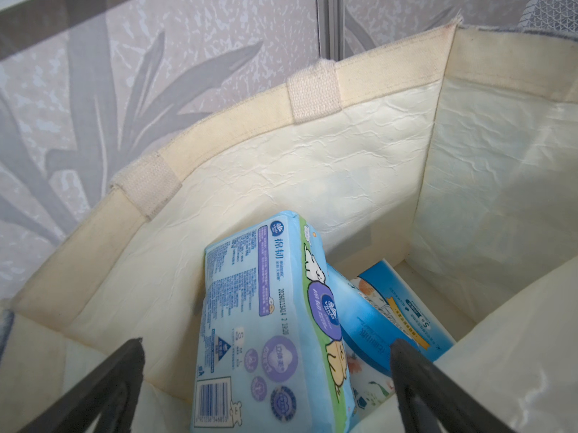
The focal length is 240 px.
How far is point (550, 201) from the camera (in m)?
0.169
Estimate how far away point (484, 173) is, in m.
0.195
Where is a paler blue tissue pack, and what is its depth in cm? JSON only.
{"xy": [261, 310], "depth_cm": 16.2}
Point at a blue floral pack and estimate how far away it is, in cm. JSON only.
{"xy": [397, 310], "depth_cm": 26.2}
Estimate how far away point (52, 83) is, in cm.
21.8
